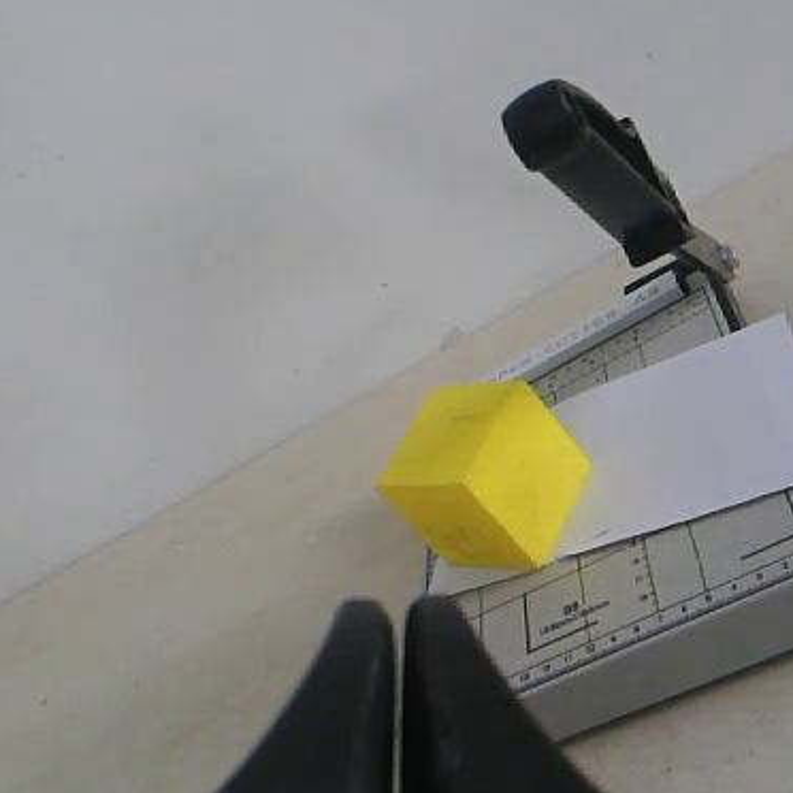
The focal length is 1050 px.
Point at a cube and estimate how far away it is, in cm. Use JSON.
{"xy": [487, 476], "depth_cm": 44.1}
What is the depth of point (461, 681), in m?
0.10
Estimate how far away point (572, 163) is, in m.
0.28
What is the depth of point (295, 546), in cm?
69.0
